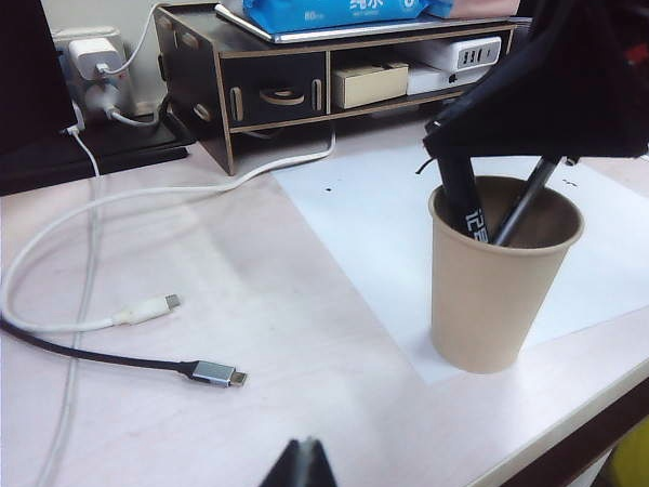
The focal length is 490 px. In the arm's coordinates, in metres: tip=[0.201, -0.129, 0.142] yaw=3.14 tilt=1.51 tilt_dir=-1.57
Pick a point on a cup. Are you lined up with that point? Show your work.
Cup: at (489, 288)
Spot straight below the gripper: below the picture
Gap right in the picture: about 0.073 m
Gap up in the picture: about 0.130 m
Picture right, in the arm's axes = (cos(yaw), sin(yaw)) = (cos(3.14), sin(3.14)) = (-1.000, 0.002)
Picture up, in the arm's axes = (-sin(yaw), cos(yaw)) = (-0.002, -1.000)
Move = gap right * picture right + gap up * picture up = 0.073 * (-1.000, 0.002) + 0.130 * (-0.002, -1.000) = (-0.073, -0.130) m
Target = tip + move = (0.201, -0.129) + (-0.073, -0.130) = (0.128, -0.259) m
Length of the move = sqrt((-0.073)^2 + (-0.130)^2) = 0.149 m
Lined up (within 0.02 m)? 0.149 >= 0.02, so no
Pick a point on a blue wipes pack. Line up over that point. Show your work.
Blue wipes pack: at (279, 15)
Spot straight below the gripper: below the picture
Gap right in the picture: about -0.062 m
Gap up in the picture: about 0.417 m
Picture right, in the arm's axes = (cos(yaw), sin(yaw)) = (cos(3.14), sin(3.14)) = (-1.000, 0.002)
Picture up, in the arm's axes = (-sin(yaw), cos(yaw)) = (-0.002, -1.000)
Move = gap right * picture right + gap up * picture up = -0.062 * (-1.000, 0.002) + 0.417 * (-0.002, -1.000) = (0.061, -0.417) m
Target = tip + move = (0.201, -0.129) + (0.061, -0.417) = (0.262, -0.546) m
Length of the move = sqrt(0.061^2 + (-0.417)^2) = 0.421 m
Already lined up (within 0.02 m)? 0.421 >= 0.02, so no
